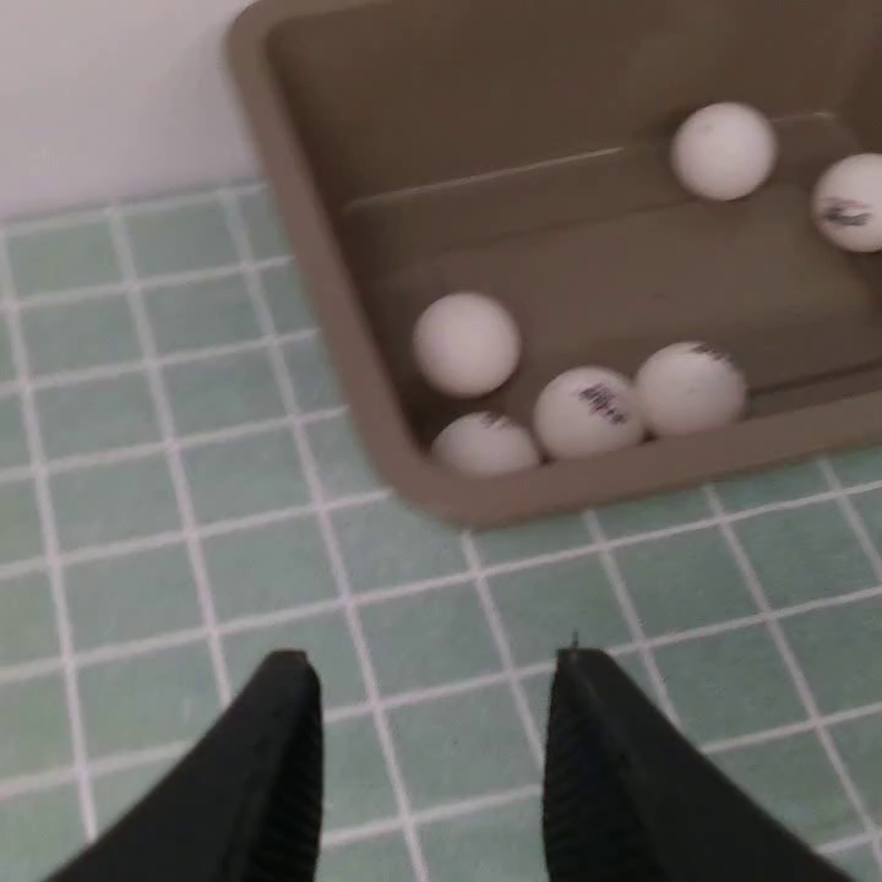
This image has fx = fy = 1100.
Operator: In the real world, how wide is the white ball at (724, 142)?
Robot: Approximately 0.043 metres.
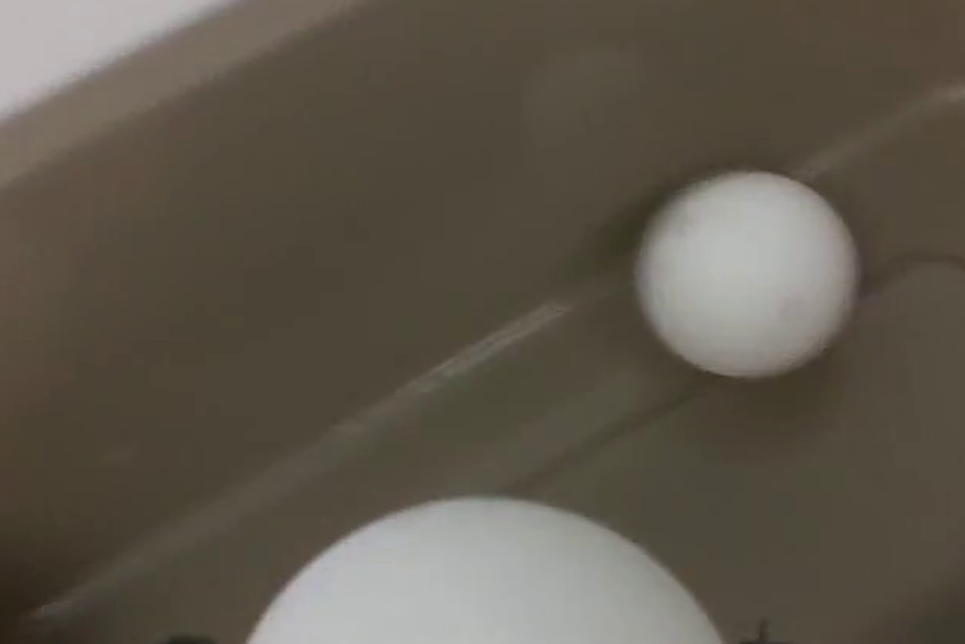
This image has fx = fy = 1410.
Operator: In the real world, how wide is the table tennis ball at (748, 248)?
Robot: Approximately 0.041 metres.
